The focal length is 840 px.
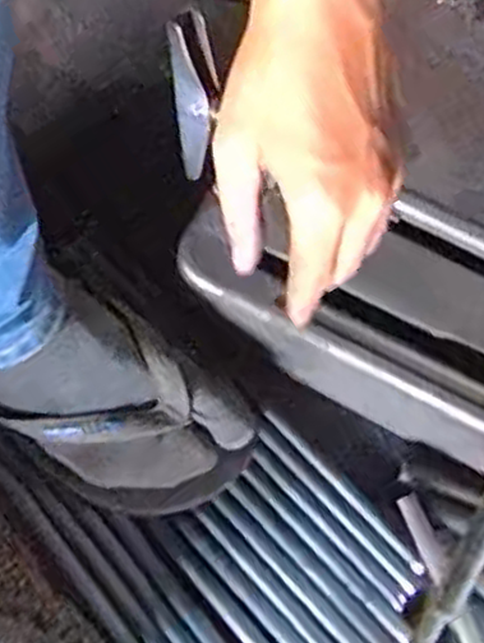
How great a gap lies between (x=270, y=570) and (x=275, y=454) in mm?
70

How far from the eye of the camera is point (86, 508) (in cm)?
52.3

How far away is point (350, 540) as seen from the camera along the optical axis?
52.4cm

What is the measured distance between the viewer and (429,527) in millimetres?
521

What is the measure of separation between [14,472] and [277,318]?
0.19 metres

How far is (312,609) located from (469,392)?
15.9cm

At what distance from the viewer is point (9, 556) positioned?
20.14 inches

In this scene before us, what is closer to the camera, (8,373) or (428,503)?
(8,373)

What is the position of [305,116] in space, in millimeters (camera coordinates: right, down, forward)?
(25, -82, 336)

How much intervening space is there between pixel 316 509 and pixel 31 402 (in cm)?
18.6

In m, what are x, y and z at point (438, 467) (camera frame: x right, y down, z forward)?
(0.123, 0.092, 0.539)

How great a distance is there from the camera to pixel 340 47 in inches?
12.83

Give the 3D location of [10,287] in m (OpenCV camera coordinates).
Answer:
(-0.100, -0.015, 0.361)

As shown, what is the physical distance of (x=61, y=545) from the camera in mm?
518

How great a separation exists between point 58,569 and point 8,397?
112mm

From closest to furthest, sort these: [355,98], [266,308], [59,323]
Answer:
1. [355,98]
2. [59,323]
3. [266,308]

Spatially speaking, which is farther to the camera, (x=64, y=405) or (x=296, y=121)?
(x=64, y=405)

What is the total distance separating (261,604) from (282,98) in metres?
0.31

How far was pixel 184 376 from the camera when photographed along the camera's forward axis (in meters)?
0.50

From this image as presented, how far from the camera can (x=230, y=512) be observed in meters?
0.53

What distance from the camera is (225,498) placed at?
527mm

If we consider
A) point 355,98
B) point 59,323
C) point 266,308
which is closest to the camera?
point 355,98

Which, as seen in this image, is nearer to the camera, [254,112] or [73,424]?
[254,112]
